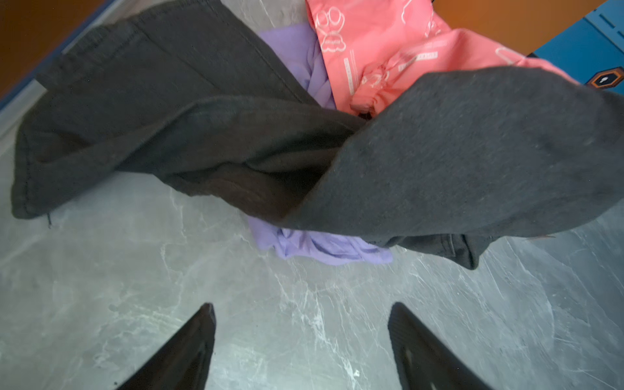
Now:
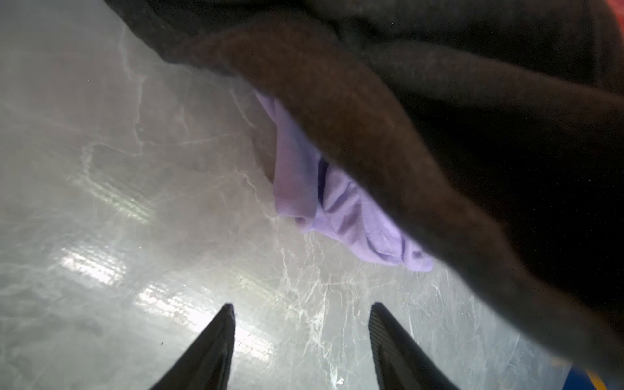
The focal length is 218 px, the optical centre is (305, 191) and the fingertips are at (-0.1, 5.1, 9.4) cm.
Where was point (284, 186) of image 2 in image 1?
[255, 232]
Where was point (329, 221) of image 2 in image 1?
[292, 244]
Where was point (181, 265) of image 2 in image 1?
[217, 298]
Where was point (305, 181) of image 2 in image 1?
[264, 224]
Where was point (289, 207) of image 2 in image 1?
[263, 242]
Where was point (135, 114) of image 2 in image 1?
[180, 224]
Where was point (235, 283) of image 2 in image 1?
[251, 304]
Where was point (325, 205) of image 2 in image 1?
[285, 235]
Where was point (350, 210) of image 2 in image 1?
[301, 232]
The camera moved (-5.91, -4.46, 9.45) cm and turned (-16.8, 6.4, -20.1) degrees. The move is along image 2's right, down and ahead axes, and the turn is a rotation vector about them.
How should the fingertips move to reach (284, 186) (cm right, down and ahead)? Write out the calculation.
In image 1: (255, 232)
Lens distortion: small
With the camera's turn undone = (255, 232) rotated by (16.8, -6.4, 20.1) degrees = (229, 144)
Shift in x = 229 - 284 = -55 px
Pixels from centre = 229 - 305 = -76 px
Depth = (focal length * move right - pixels from centre * move ahead) / shift = (218 * (-5.91) - (-76) * 9.45) / (-55) = (-1288.38 - (-718.2)) / (-55) = -570.18 / (-55) = 10.4 cm
Right of the camera = (x - centre x) * depth / focal length = (284 - 305) * 10.4 / 218 = -1.0 cm
Down from the camera = (y - centre y) * depth / focal length = (186 - 191) * 10.4 / 218 = -0.2 cm
Offset = (right, down, depth) - fingertips = (-1.0, -0.2, 10.4) - (-0.1, 5.1, 9.4) = (-0.9, -5.3, 1.0) cm
If I closed now, would that point be between the fingertips? no
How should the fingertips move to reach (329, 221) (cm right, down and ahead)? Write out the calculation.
In image 1: (292, 244)
Lens distortion: small
With the camera's turn undone = (292, 244) rotated by (16.8, -6.4, 20.1) degrees = (262, 169)
Shift in x = 262 - 329 = -67 px
Pixels from centre = 262 - 305 = -43 px
Depth = (focal length * move right - pixels from centre * move ahead) / shift = (218 * (-5.91) - (-43) * 9.45) / (-67) = (-1288.38 - (-406.35)) / (-67) = -882.03 / (-67) = 13.2 cm
Right of the camera = (x - centre x) * depth / focal length = (329 - 305) * 13.2 / 218 = 1.5 cm
Down from the camera = (y - centre y) * depth / focal length = (221 - 191) * 13.2 / 218 = 1.8 cm
Offset = (right, down, depth) - fingertips = (1.5, 1.8, 13.2) - (-0.1, 5.1, 9.4) = (1.6, -3.3, 3.8) cm
If I closed now, would that point be between the fingertips? no
